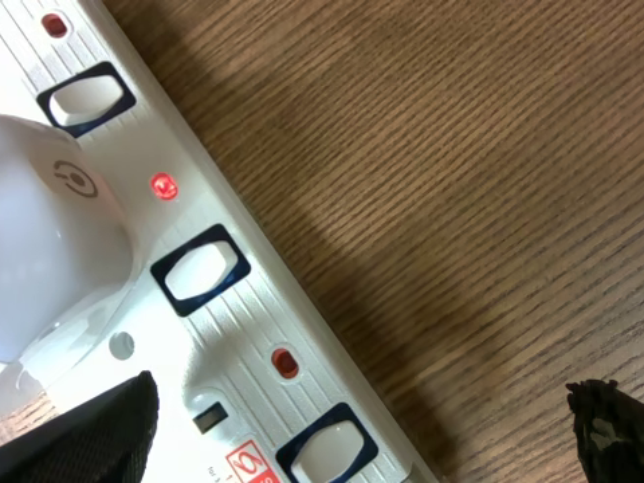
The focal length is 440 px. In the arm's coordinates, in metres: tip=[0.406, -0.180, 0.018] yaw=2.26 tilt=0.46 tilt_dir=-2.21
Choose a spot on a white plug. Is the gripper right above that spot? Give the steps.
White plug: at (23, 255)
Spot straight below the gripper: (378, 365)
Gap right in the image ≈ -0.059 m
Gap up in the image ≈ 0.032 m
Image right, in the arm's axes = (cos(yaw), sin(yaw)) = (cos(2.26), sin(2.26)) = (-0.636, 0.772)
Image up, in the arm's axes = (-sin(yaw), cos(yaw)) = (-0.772, -0.636)
Move = gap right × image right + gap up × image up = -0.059 × (-0.636, 0.772) + 0.032 × (-0.772, -0.636) = (0.013, -0.066) m
New position = tip + move = (0.406, -0.180) + (0.013, -0.066) = (0.419, -0.246) m
Length of the move = √(0.013² + (-0.066)²) = 0.067 m
Lined up (within 0.02 m)? 0.067 ≥ 0.02, so no
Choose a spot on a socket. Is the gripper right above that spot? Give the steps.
Socket: at (211, 334)
Spot straight below the gripper: (378, 365)
Gap right in the image ≈ -0.040 m
Gap up in the image ≈ 0.011 m
Image right, in the arm's axes = (cos(yaw), sin(yaw)) = (cos(2.26), sin(2.26)) = (-0.636, 0.772)
Image up, in the arm's axes = (-sin(yaw), cos(yaw)) = (-0.772, -0.636)
Move = gap right × image right + gap up × image up = -0.040 × (-0.636, 0.772) + 0.011 × (-0.772, -0.636) = (0.017, -0.038) m
New position = tip + move = (0.406, -0.180) + (0.017, -0.038) = (0.423, -0.218) m
Length of the move = √(0.017² + (-0.038)²) = 0.042 m
Lined up (within 0.02 m)? 0.042 ≥ 0.02, so no
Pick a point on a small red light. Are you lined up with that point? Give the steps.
Small red light: at (163, 187)
Spot straight below the gripper: (378, 365)
Gap right in the image ≈ -0.054 m
Gap up in the image ≈ 0.049 m
Image right, in the arm's axes = (cos(yaw), sin(yaw)) = (cos(2.26), sin(2.26)) = (-0.636, 0.772)
Image up, in the arm's axes = (-sin(yaw), cos(yaw)) = (-0.772, -0.636)
Move = gap right × image right + gap up × image up = -0.054 × (-0.636, 0.772) + 0.049 × (-0.772, -0.636) = (-0.003, -0.073) m
New position = tip + move = (0.406, -0.180) + (-0.003, -0.073) = (0.403, -0.253) m
Length of the move = √((-0.003)² + (-0.073)²) = 0.073 m
Lined up (within 0.02 m)? 0.073 ≥ 0.02, so no
